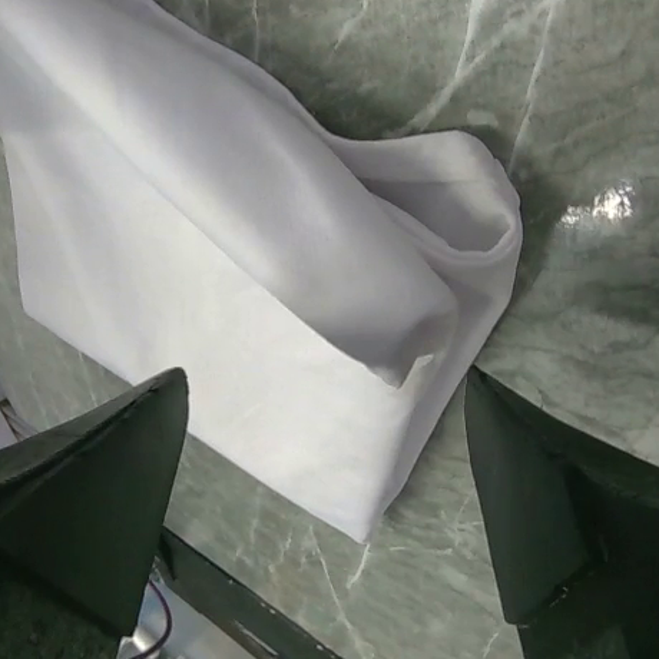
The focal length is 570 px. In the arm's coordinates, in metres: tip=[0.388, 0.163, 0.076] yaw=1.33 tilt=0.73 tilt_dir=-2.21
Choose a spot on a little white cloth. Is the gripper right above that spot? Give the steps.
Little white cloth: pixel (324, 275)
Going straight down, the gripper lands at: (445, 285)
Offset right in the image ≈ -0.007 m
Offset up in the image ≈ 0.025 m
Image right, in the arm's axes = (cos(yaw), sin(yaw)) = (cos(1.33), sin(1.33)) = (0.238, 0.971)
Image up, in the arm's axes = (-sin(yaw), cos(yaw)) = (-0.971, 0.238)
Move = offset right · image right + offset up · image up = -0.007 · (0.238, 0.971) + 0.025 · (-0.971, 0.238) = (-0.026, -0.001) m
Goal = tip + move = (0.388, 0.163) + (-0.026, -0.001) = (0.362, 0.162) m
Length of the move = √((-0.026)² + (-0.001)²) = 0.026 m
Lined up (within 0.02 m)? 0.026 ≥ 0.02, so no
